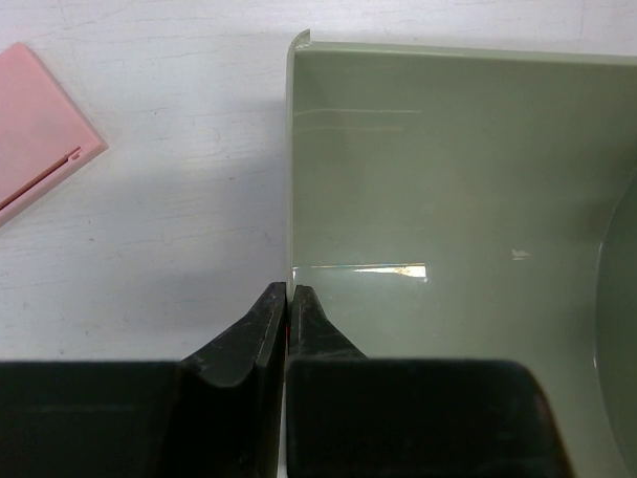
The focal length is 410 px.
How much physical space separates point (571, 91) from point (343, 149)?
0.11 m

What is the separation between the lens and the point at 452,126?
0.631ft

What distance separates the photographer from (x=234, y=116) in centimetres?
19.1

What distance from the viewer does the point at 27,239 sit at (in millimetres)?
182

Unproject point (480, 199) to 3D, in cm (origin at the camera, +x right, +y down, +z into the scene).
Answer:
(8.0, -1.9, 20.5)

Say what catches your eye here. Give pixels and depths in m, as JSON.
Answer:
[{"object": "green drawer", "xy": [452, 180], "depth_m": 0.201}]

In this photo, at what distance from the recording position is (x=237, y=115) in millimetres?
191

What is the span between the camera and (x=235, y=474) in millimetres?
59

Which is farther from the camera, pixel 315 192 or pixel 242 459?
pixel 315 192

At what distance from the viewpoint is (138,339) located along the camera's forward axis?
0.636ft

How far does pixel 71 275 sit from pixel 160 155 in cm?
6.9

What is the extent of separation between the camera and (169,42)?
0.18 m

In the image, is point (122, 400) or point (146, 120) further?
point (146, 120)

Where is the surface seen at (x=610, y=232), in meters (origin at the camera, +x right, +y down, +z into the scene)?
(0.148, -0.003, 0.211)

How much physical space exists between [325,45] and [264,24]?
33 millimetres

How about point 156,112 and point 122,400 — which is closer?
point 122,400

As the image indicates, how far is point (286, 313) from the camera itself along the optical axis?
0.11 m

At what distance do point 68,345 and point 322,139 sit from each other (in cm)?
15.3
